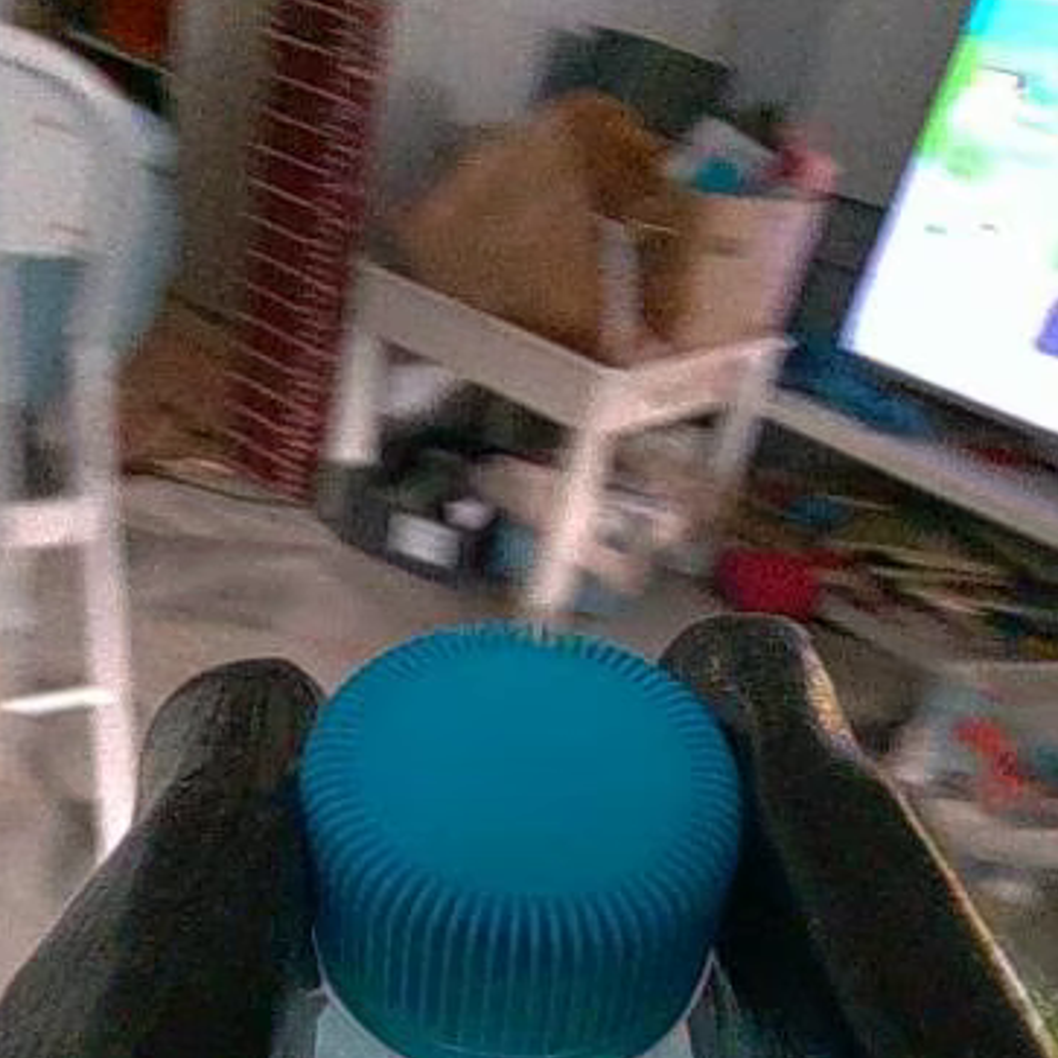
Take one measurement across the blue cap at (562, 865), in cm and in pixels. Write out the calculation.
True span ≈ 2.7 cm
Edges: (308, 823), (725, 892)
Span in pixels = √((725 - 308)² + (892 - 823)²) = 423 px
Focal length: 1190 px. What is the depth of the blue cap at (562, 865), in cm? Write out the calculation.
Depth = focal length · true span / span in pixels = 1190 · 2.7 / 423 = 7.6 cm
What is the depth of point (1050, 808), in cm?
119.3
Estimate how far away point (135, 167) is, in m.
0.852
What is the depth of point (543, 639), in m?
0.090
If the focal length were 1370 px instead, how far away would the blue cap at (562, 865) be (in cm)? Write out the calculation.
Depth = focal length · true span / span in pixels = 1370 · 2.7 / 423 = 8.7 cm
